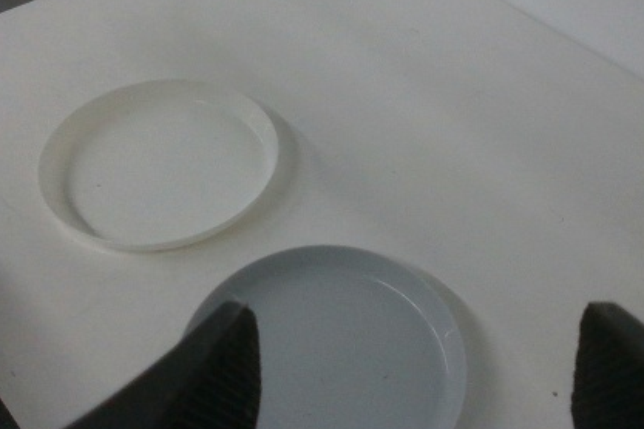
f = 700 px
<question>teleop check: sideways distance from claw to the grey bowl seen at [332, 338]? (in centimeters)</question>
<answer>4.5 cm to the left</answer>
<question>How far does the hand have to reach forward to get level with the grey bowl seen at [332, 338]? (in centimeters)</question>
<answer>31.5 cm</answer>
